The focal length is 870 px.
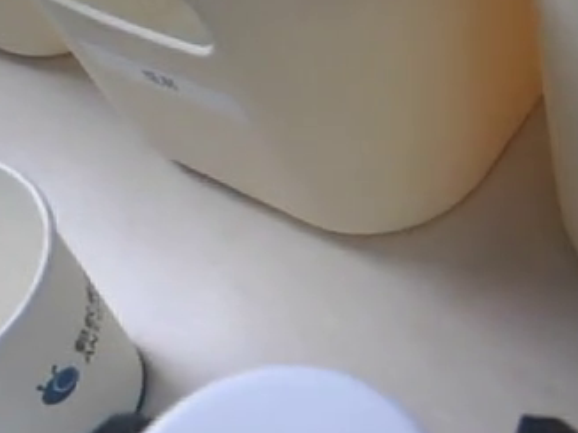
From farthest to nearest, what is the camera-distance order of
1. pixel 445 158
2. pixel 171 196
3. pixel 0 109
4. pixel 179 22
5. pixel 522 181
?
pixel 0 109 → pixel 171 196 → pixel 522 181 → pixel 445 158 → pixel 179 22

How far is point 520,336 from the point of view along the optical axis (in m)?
0.257

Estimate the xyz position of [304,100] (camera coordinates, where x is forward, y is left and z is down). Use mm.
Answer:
(227, -4, -30)

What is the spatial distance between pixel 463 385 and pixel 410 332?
25mm

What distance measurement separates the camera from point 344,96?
0.739 feet

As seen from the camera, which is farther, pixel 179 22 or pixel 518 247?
pixel 518 247

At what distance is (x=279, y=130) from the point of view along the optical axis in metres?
0.243

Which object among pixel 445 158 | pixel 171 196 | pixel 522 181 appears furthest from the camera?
pixel 171 196

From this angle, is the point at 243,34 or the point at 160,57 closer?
the point at 243,34

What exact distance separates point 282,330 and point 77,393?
0.069 meters

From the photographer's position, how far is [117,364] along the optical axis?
0.863 ft

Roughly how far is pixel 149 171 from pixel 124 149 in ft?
0.059

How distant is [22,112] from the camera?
37.9cm

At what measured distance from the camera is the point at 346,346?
10.71 inches

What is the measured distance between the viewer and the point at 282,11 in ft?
0.648

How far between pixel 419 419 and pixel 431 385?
0.011 metres

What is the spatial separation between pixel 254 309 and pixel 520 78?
0.113 meters

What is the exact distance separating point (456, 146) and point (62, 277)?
0.120 m

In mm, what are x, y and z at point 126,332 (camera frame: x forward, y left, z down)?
(299, 55, 39)

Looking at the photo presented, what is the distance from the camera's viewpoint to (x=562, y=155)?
222mm

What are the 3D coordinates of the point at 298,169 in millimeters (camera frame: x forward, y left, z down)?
(260, -3, -14)

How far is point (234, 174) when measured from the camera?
0.979 feet

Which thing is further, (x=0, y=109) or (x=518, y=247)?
(x=0, y=109)
